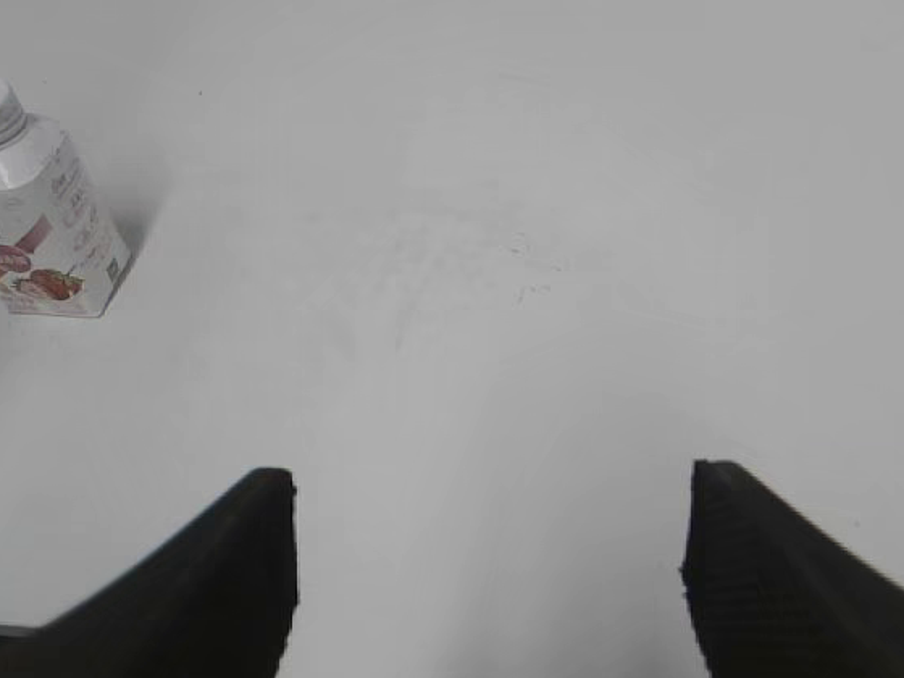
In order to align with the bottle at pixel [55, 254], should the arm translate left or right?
left
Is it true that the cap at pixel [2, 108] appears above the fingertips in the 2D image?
yes
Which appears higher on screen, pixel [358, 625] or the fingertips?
the fingertips
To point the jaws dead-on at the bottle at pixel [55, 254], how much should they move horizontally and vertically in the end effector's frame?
left: 219mm / down: 47mm
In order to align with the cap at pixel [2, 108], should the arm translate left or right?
left
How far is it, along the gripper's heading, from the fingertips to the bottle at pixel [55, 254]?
300mm
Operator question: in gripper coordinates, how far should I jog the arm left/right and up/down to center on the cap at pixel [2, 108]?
left: 218mm / up: 26mm
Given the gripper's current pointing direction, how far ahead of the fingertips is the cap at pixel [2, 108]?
283mm
